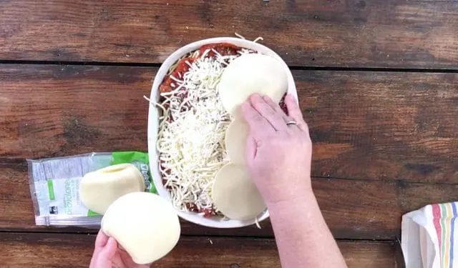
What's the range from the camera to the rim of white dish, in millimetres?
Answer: approx. 1123 mm
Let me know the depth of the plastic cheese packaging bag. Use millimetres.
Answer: approx. 1212 mm
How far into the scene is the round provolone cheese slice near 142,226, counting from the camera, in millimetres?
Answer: approx. 1060 mm
